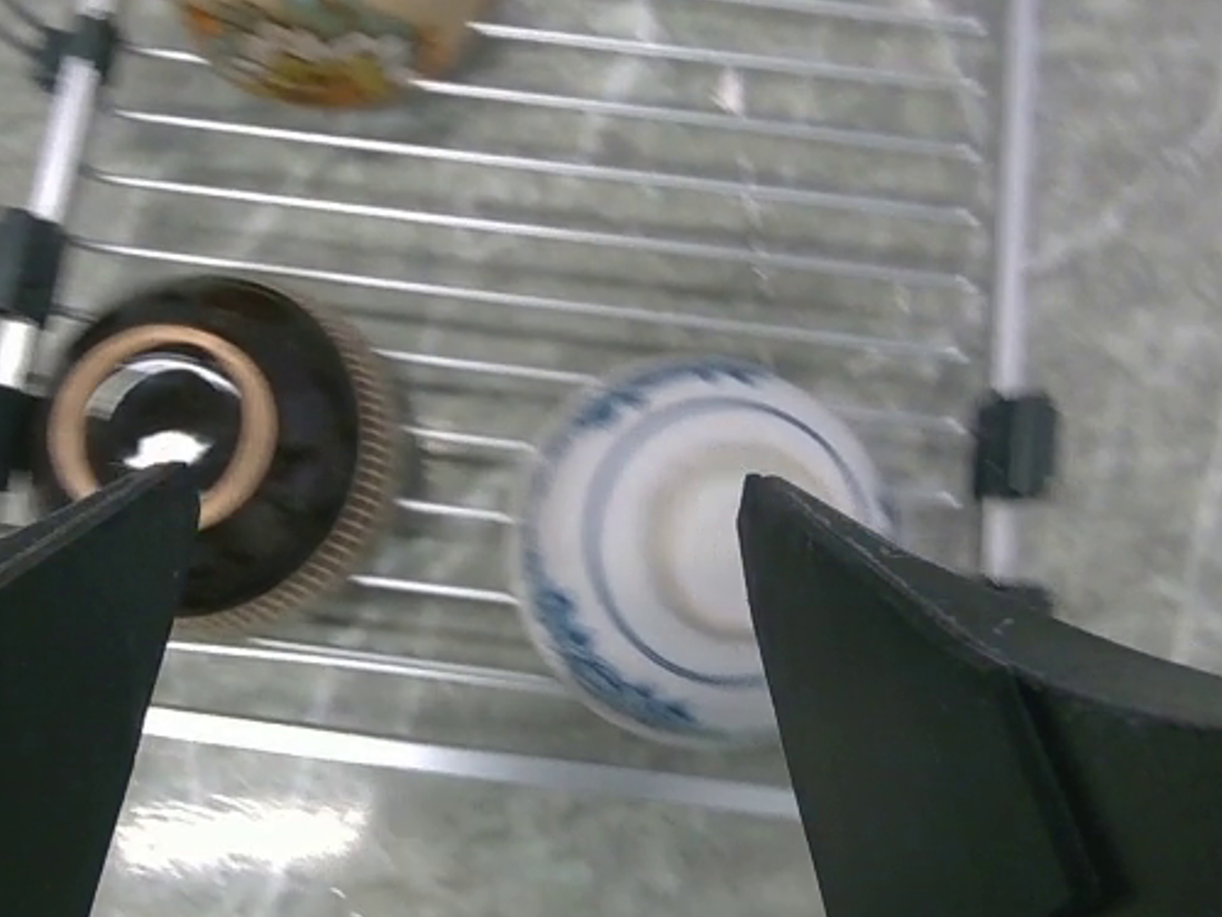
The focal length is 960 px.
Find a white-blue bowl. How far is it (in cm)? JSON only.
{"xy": [705, 529], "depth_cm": 24.2}
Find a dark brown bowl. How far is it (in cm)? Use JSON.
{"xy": [226, 441], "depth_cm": 24.1}
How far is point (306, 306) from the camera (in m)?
0.28
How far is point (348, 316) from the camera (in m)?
0.35
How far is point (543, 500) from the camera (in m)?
0.27
